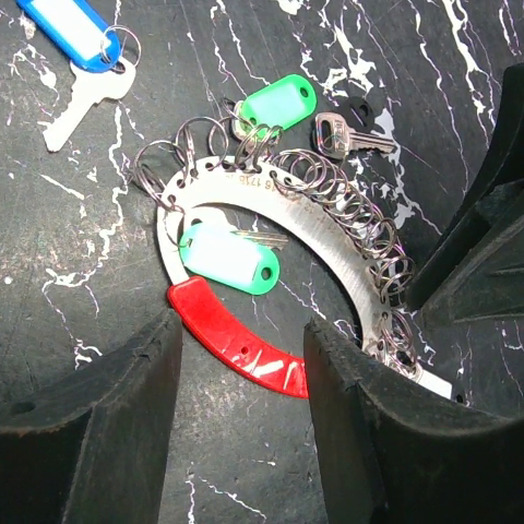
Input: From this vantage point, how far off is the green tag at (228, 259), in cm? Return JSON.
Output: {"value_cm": 20.6}
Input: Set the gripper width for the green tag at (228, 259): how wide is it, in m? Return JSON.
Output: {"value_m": 0.022}
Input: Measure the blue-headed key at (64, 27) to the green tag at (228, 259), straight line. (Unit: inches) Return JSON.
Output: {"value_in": 4.5}
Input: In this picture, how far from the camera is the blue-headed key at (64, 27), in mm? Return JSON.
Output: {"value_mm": 188}
